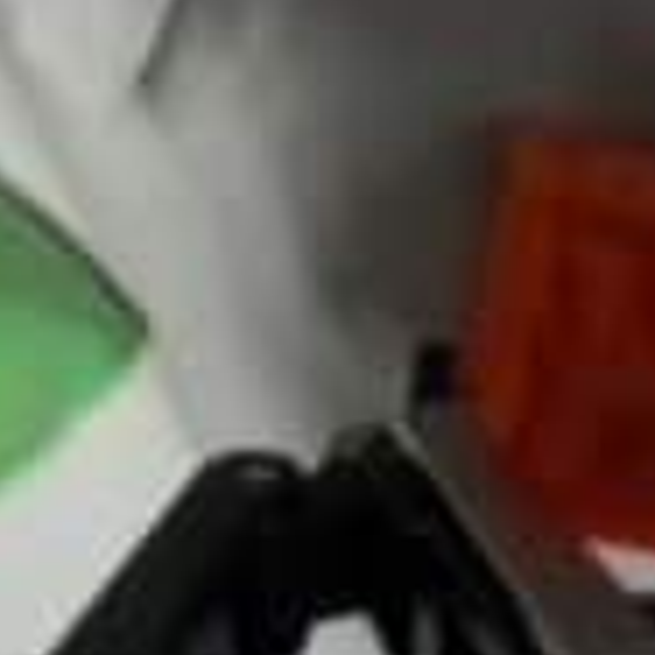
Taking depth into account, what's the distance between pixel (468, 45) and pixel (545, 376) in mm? They're about 68 millimetres apart.
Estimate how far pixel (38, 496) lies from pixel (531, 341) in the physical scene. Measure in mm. It's about 135 millimetres.
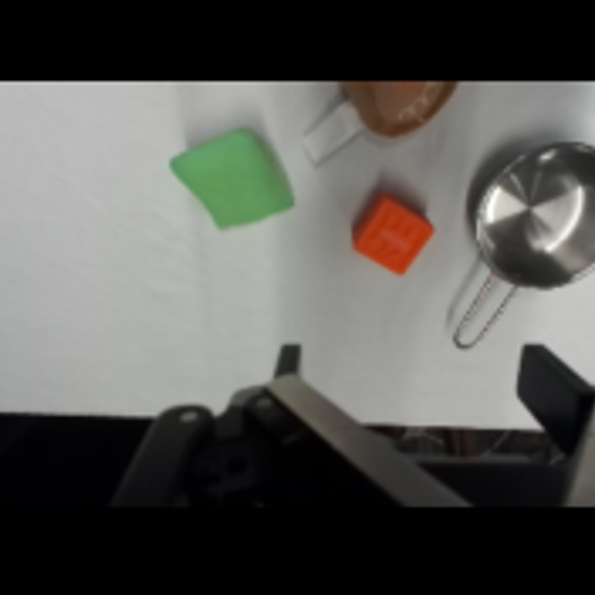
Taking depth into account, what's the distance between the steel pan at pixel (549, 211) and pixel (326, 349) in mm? They're about 284 millimetres apart.
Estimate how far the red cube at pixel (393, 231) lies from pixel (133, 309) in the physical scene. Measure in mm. It's about 317 millimetres.
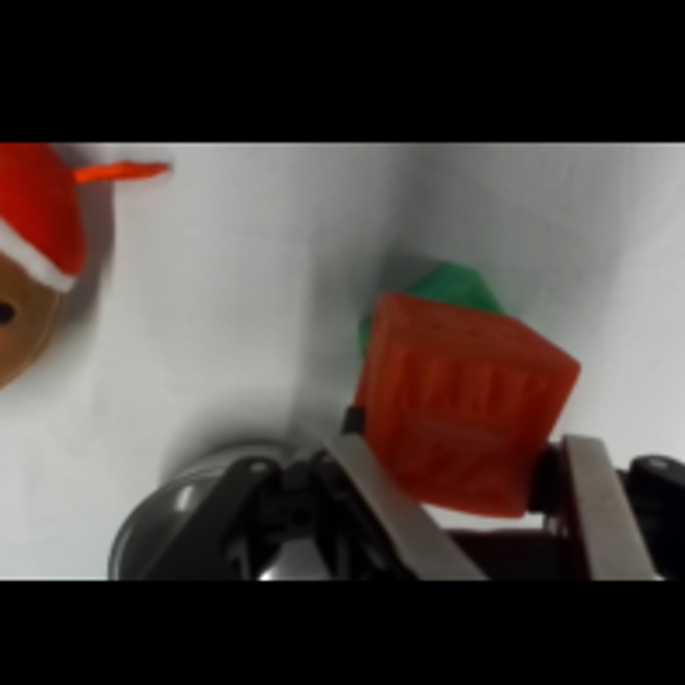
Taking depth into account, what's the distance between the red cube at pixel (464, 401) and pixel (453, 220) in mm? They're about 118 millimetres apart.
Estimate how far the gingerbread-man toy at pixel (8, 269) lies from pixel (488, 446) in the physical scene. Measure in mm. It's about 181 millimetres.
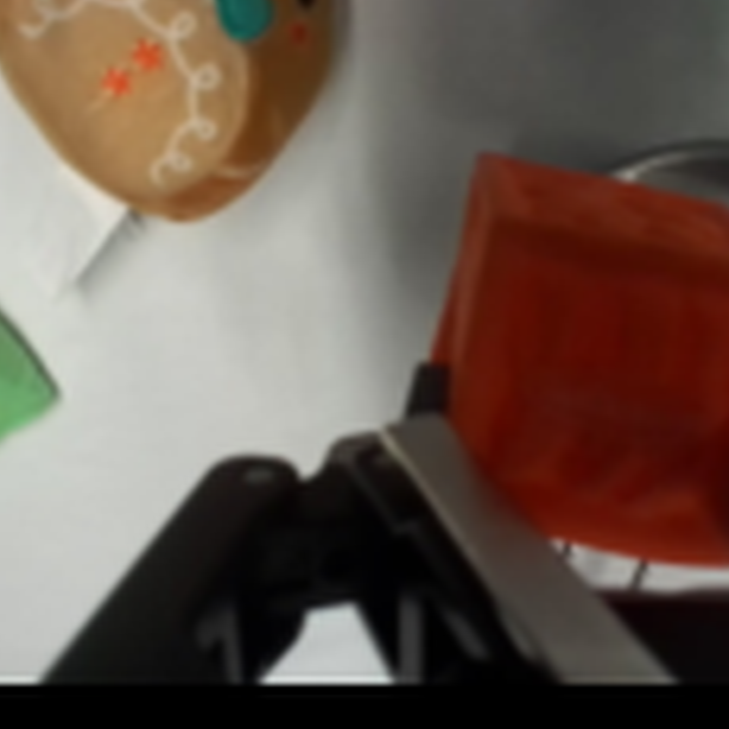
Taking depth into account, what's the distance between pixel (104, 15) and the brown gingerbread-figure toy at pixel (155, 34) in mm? They're about 13 millimetres apart.
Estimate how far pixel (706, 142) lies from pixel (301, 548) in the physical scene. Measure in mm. It's about 177 millimetres.
